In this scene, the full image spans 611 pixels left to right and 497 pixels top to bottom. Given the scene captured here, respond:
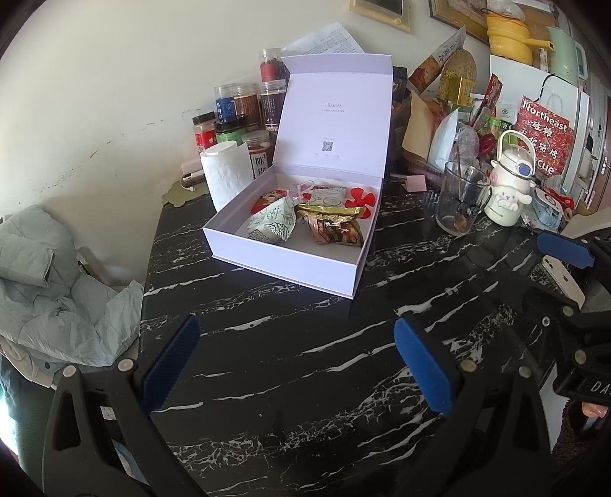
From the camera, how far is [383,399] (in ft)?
0.615

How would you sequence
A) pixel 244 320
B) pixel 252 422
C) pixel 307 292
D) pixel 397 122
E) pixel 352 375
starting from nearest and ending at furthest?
pixel 252 422 < pixel 352 375 < pixel 244 320 < pixel 307 292 < pixel 397 122

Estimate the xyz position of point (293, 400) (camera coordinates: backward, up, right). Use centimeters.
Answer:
(-19.8, -15.5, -0.5)

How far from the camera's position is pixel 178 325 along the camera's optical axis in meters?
0.090

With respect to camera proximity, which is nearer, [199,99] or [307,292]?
[307,292]

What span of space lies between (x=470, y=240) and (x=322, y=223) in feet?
0.913

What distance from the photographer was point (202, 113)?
51.7 centimetres

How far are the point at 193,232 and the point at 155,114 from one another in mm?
373

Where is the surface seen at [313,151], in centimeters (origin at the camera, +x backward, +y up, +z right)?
(-43.2, 18.2, 3.1)

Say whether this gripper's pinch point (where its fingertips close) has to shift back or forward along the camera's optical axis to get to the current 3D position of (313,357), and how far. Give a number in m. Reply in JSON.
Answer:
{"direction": "forward", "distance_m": 0.102}

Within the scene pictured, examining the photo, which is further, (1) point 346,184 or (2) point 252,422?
(1) point 346,184

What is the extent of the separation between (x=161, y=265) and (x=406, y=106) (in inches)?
25.87

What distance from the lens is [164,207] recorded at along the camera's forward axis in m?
0.508

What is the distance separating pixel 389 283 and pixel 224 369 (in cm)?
23.3

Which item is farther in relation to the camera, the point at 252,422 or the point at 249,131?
the point at 249,131

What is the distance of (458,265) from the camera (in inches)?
11.91

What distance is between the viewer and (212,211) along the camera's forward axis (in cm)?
46.6

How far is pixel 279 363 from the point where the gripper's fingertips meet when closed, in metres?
0.138

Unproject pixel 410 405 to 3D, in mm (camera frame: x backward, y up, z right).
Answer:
(-176, -162, 113)

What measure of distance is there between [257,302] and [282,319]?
4.2 centimetres

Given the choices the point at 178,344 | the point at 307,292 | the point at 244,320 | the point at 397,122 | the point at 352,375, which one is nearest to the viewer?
the point at 178,344

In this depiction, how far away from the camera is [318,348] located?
0.788 feet

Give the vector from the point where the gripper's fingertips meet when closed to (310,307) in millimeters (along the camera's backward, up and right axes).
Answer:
(-152, -42, 15)

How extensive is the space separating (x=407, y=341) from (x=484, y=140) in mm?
549

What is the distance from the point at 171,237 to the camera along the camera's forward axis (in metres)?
0.414

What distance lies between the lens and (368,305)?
0.904 feet

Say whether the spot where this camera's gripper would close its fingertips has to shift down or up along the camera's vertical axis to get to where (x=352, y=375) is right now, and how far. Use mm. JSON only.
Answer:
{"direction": "down", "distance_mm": 101}
